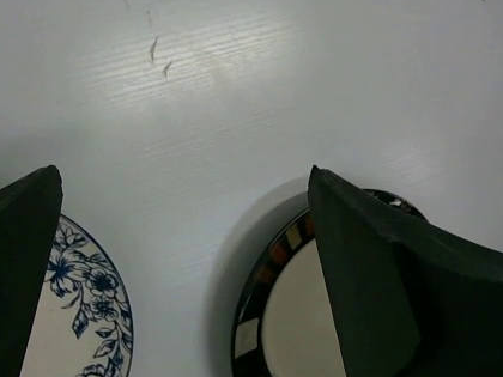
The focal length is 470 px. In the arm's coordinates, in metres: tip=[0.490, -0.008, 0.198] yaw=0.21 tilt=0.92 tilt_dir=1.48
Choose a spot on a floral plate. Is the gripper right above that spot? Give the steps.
Floral plate: pixel (82, 340)
Where the gripper would land: (95, 146)
Error right in the picture: about -0.011 m
Error up in the picture: about -0.130 m
Picture right, in the arm's axes = (cos(yaw), sin(yaw)) = (cos(0.21), sin(0.21)) = (0.978, 0.208)
Picture up, in the arm's axes = (-sin(yaw), cos(yaw)) = (-0.208, 0.978)
Move = error right * picture right + error up * picture up = -0.011 * (0.978, 0.208) + (-0.130) * (-0.208, 0.978) = (0.016, -0.129) m
New position = tip + move = (0.490, -0.008) + (0.016, -0.129) = (0.506, -0.137) m
Length of the move = sqrt(0.016^2 + (-0.129)^2) = 0.130 m
Lined up (within 0.02 m)? 0.130 >= 0.02, so no
